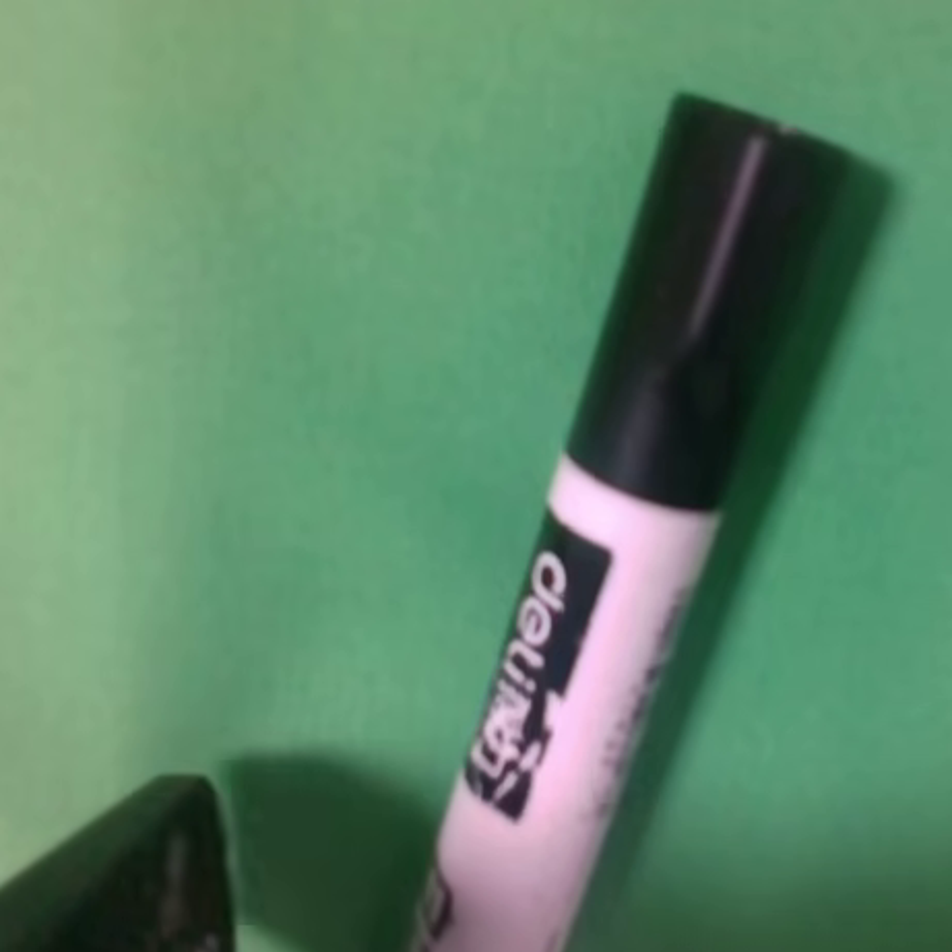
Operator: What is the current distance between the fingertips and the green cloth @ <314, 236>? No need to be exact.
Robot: I'd put it at 6cm.
